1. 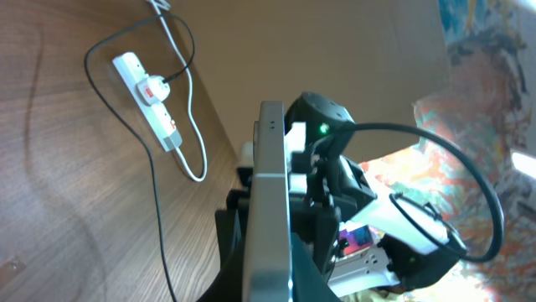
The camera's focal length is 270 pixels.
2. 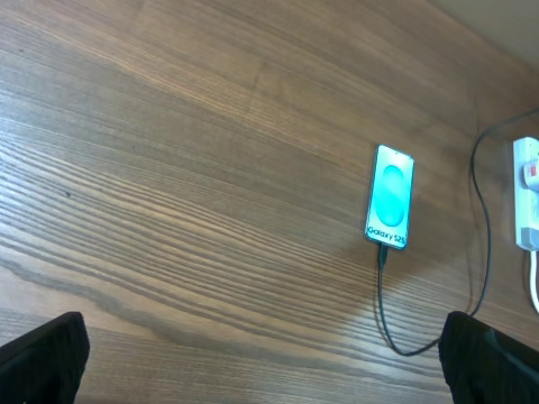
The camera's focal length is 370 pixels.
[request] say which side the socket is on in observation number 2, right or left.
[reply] right
